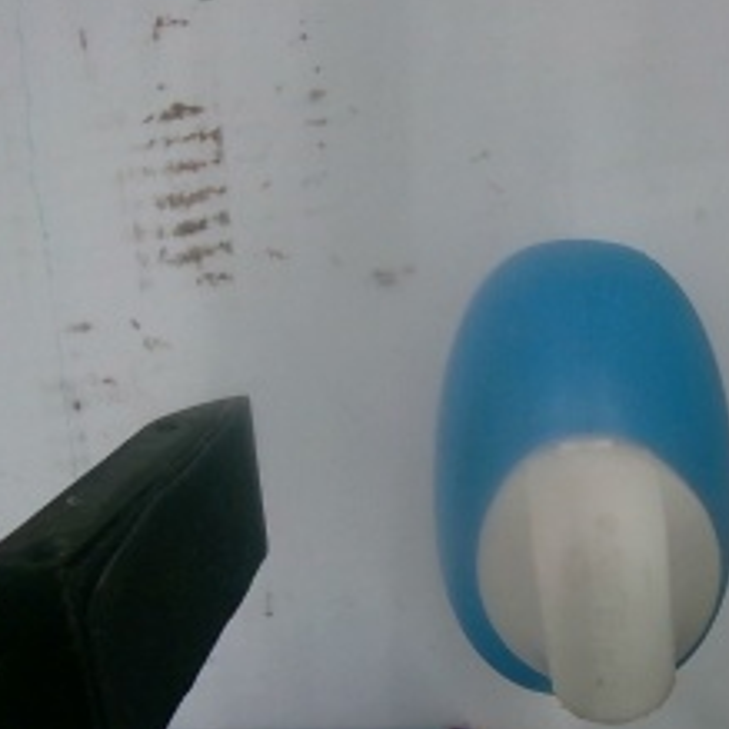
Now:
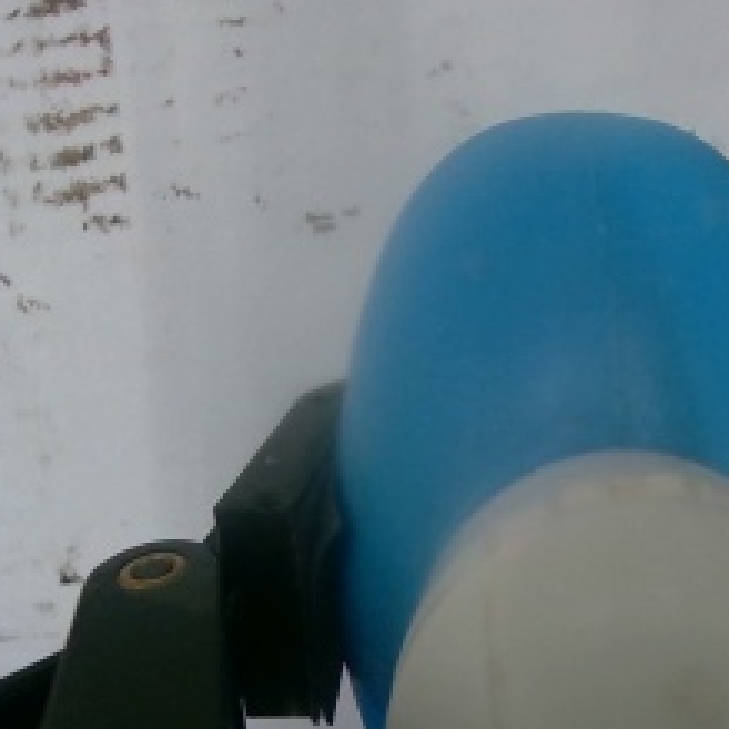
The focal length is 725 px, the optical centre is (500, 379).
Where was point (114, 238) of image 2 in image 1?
[221, 290]
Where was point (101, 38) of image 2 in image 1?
[215, 135]
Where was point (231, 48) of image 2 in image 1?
[315, 142]
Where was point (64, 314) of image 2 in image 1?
[181, 351]
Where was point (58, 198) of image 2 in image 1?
[178, 259]
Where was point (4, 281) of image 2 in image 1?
[135, 324]
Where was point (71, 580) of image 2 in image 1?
hidden
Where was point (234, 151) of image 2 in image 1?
[317, 222]
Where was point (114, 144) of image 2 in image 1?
[223, 217]
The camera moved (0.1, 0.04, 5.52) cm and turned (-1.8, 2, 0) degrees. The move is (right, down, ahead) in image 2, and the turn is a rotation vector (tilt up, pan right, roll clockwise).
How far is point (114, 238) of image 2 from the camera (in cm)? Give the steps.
In image 1: (221, 290)
Lens distortion: small
Corrected for the turn = (221, 290) rotated by (1.8, -2, 0) degrees = (190, 265)
Disparity in x = 190 - 114 = 76 px
Pixels from centre = 190 - 500 = -310 px
Depth = (focal length × move right - pixels from centre × move ahead) / disparity = (725 × 0.1 - (-310) × 5.52) / 76 = (72.5 - (-1711.2)) / 76 = 1783.7 / 76 = 23.5 cm
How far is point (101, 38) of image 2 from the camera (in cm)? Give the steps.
In image 1: (215, 135)
Lens distortion: small
Corrected for the turn = (215, 135) rotated by (1.8, -2, 0) degrees = (182, 106)
Disparity in x = 182 - 101 = 81 px
Pixels from centre = 182 - 500 = -318 px
Depth = (focal length × move right - pixels from centre × move ahead) / disparity = (725 × 0.1 - (-318) × 5.52) / 81 = (72.5 - (-1755.36)) / 81 = 1827.86 / 81 = 22.6 cm
